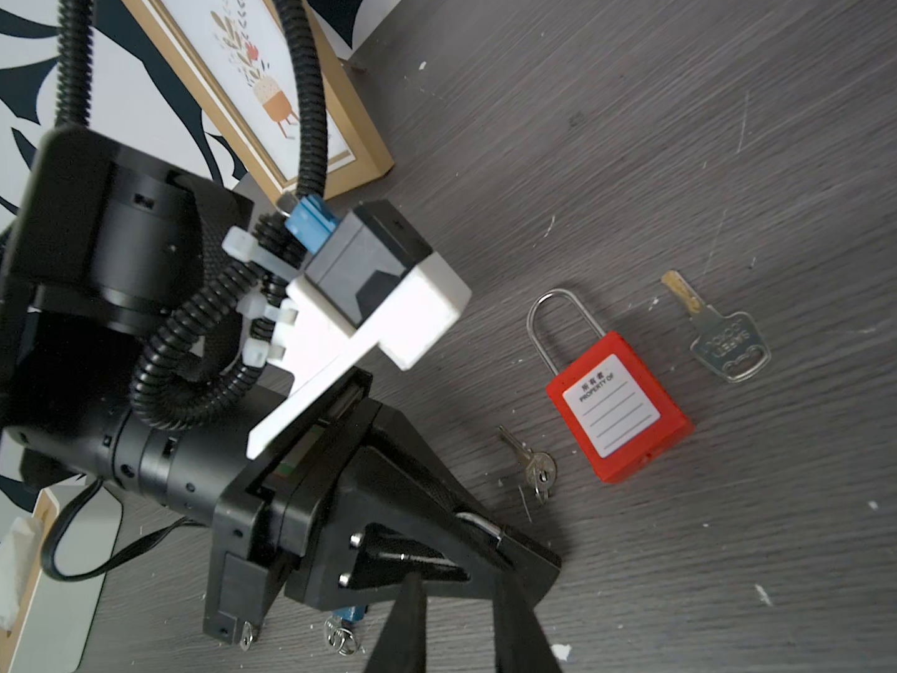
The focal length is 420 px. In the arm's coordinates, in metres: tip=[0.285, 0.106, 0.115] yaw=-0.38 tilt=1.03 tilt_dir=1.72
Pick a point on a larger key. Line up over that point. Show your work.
Larger key: pixel (726, 344)
Spot straight below the gripper: (621, 561)
Offset right in the image ≈ 0.053 m
Offset up in the image ≈ 0.075 m
Image right, in the arm's axes = (cos(yaw), sin(yaw)) = (cos(-0.38), sin(-0.38)) = (0.929, -0.371)
Image up, in the arm's axes = (-sin(yaw), cos(yaw)) = (0.371, 0.929)
Move = offset right × image right + offset up × image up = 0.053 × (0.929, -0.371) + 0.075 × (0.371, 0.929) = (0.077, 0.050) m
Target = tip + move = (0.285, 0.106) + (0.077, 0.050) = (0.362, 0.156) m
Length of the move = √(0.077² + 0.050²) = 0.092 m
Lined up before the move (within 0.02 m)? 0.092 ≥ 0.02, so no
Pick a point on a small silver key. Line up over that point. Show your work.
Small silver key: pixel (530, 460)
Spot straight below the gripper: (621, 561)
Offset right in the image ≈ -0.037 m
Offset up in the image ≈ 0.041 m
Image right, in the arm's axes = (cos(yaw), sin(yaw)) = (cos(-0.38), sin(-0.38)) = (0.929, -0.371)
Image up, in the arm's axes = (-sin(yaw), cos(yaw)) = (0.371, 0.929)
Move = offset right × image right + offset up × image up = -0.037 × (0.929, -0.371) + 0.041 × (0.371, 0.929) = (-0.019, 0.052) m
Target = tip + move = (0.285, 0.106) + (-0.019, 0.052) = (0.266, 0.158) m
Length of the move = √((-0.019)² + 0.052²) = 0.055 m
Lined up before the move (within 0.02 m)? 0.055 ≥ 0.02, so no
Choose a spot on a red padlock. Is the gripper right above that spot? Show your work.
Red padlock: pixel (617, 416)
Spot straight below the gripper: (621, 561)
Offset right in the image ≈ 0.013 m
Offset up in the image ≈ 0.051 m
Image right, in the arm's axes = (cos(yaw), sin(yaw)) = (cos(-0.38), sin(-0.38)) = (0.929, -0.371)
Image up, in the arm's axes = (-sin(yaw), cos(yaw)) = (0.371, 0.929)
Move = offset right × image right + offset up × image up = 0.013 × (0.929, -0.371) + 0.051 × (0.371, 0.929) = (0.031, 0.043) m
Target = tip + move = (0.285, 0.106) + (0.031, 0.043) = (0.316, 0.149) m
Length of the move = √(0.031² + 0.043²) = 0.053 m
Lined up (within 0.02 m)? 0.053 ≥ 0.02, so no
